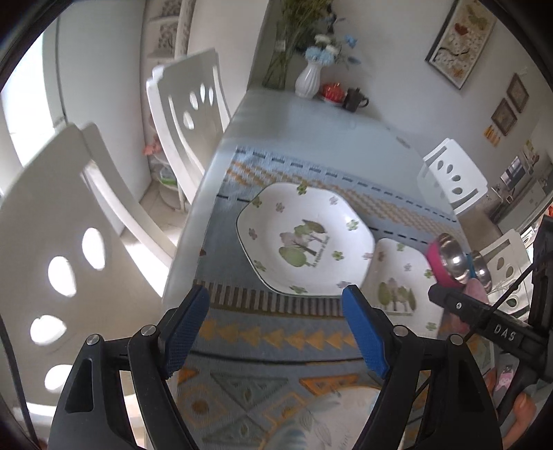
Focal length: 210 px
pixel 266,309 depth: 24.2 centimetres
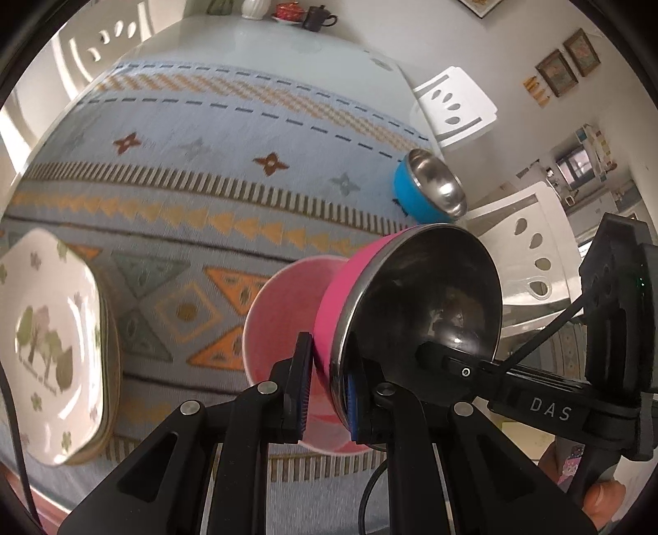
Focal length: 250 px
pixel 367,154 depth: 36.4 centimetres
